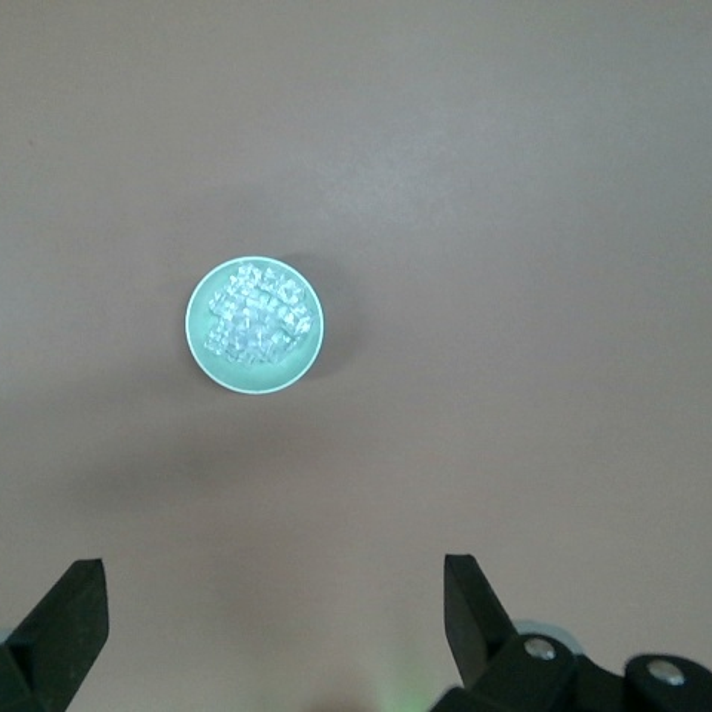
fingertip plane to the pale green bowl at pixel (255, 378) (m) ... 0.425
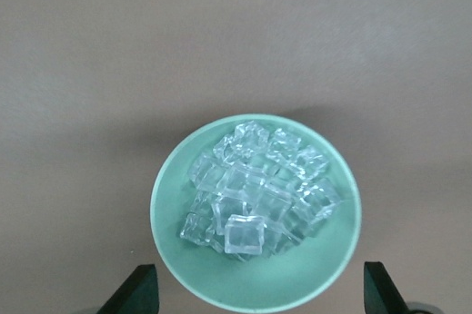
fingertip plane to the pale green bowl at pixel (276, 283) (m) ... 0.081
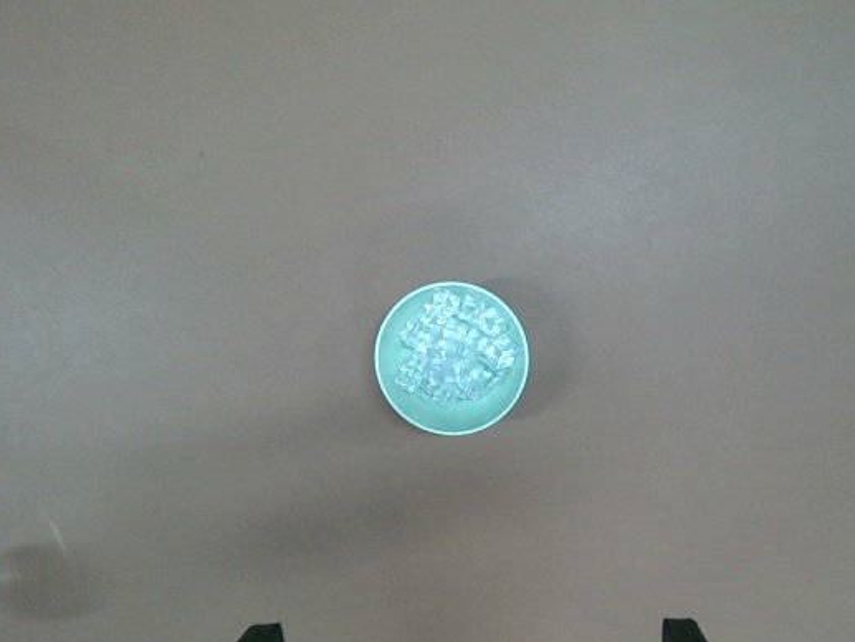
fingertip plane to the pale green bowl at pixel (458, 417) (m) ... 0.424
